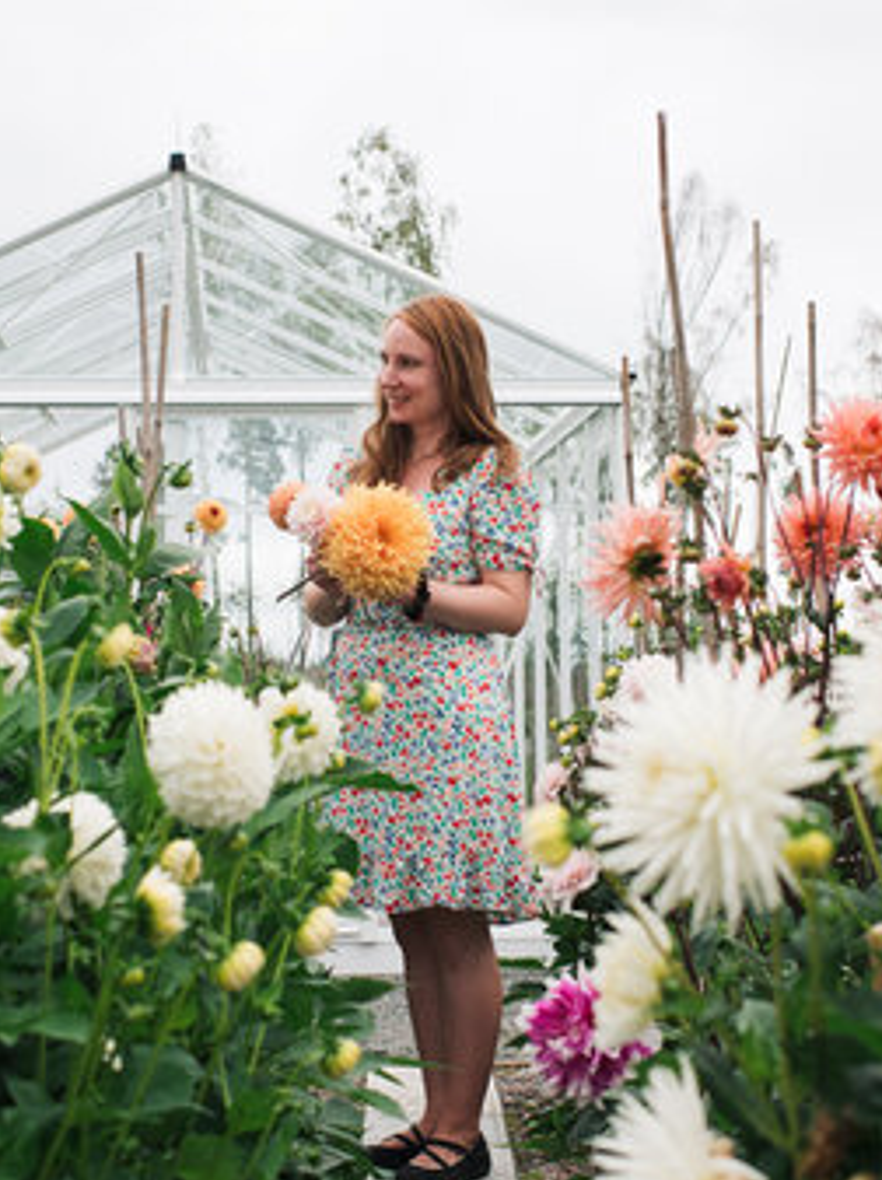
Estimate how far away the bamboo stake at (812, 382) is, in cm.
145.6
